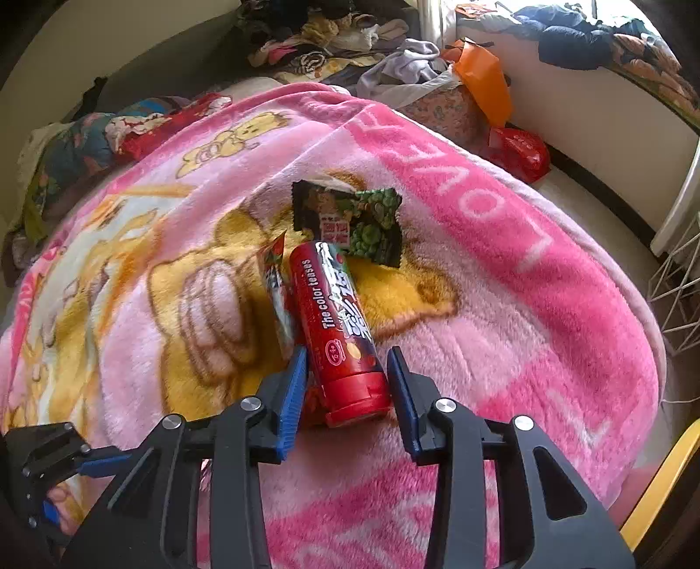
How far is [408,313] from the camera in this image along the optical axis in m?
0.145

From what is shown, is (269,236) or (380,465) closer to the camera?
(380,465)

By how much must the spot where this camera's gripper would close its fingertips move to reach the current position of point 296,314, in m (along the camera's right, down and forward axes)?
(-0.026, -0.023, 0.001)

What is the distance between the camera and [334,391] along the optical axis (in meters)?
0.105

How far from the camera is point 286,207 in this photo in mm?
210

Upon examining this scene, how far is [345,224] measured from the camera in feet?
0.570

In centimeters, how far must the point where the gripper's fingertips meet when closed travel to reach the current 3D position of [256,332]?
6.1

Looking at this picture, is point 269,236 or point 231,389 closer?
point 231,389

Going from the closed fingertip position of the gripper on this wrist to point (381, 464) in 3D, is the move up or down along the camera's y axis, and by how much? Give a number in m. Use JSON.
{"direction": "down", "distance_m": 0.045}

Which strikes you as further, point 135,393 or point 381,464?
point 135,393

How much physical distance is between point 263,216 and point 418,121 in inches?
44.81

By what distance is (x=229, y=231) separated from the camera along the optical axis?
21.1 cm

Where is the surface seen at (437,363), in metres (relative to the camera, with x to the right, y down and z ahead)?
(0.045, 0.038, 0.126)

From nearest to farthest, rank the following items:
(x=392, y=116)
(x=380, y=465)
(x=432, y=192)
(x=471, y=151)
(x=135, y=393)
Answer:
(x=380, y=465) < (x=135, y=393) < (x=432, y=192) < (x=392, y=116) < (x=471, y=151)

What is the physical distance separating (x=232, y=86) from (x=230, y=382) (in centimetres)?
168.9

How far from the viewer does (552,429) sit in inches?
3.59

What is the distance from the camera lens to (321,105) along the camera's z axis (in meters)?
0.359

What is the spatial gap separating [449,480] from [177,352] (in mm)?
167

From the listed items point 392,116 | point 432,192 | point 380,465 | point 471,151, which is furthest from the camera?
point 471,151

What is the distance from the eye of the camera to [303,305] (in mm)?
127

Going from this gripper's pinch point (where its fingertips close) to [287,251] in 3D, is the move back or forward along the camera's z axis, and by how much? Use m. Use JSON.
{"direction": "forward", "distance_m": 0.058}

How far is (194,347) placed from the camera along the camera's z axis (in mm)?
148

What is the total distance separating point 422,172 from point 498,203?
0.217 feet

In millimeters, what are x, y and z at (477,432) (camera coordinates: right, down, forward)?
(37, 42, 62)

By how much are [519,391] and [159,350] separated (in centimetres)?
21.9

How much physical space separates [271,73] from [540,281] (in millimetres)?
1621

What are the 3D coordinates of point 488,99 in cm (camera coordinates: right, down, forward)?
(64.6, -86.5, 88.5)
